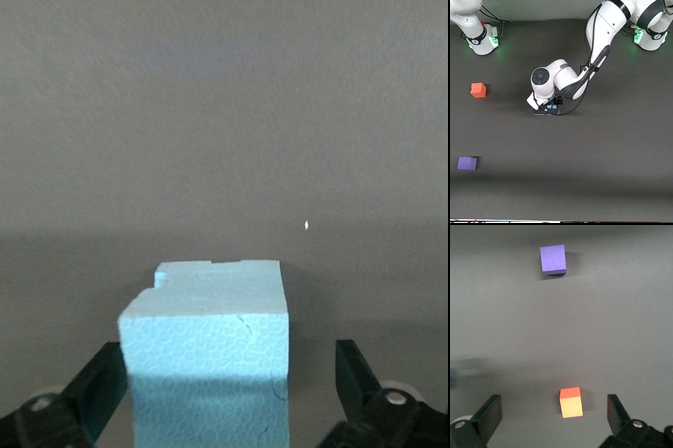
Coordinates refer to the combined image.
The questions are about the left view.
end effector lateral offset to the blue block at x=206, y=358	left by 0.7 cm
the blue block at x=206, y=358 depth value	12.9 cm
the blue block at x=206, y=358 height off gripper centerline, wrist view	up by 1.9 cm
